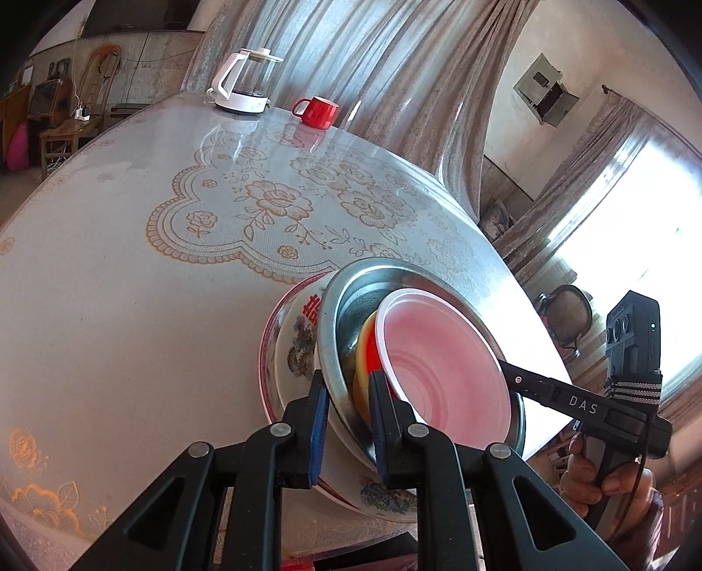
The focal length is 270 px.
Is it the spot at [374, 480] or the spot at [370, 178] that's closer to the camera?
the spot at [374, 480]
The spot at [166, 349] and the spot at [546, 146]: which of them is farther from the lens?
the spot at [546, 146]
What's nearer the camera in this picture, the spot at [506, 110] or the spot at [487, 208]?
the spot at [506, 110]
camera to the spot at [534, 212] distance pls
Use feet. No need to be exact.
6 feet
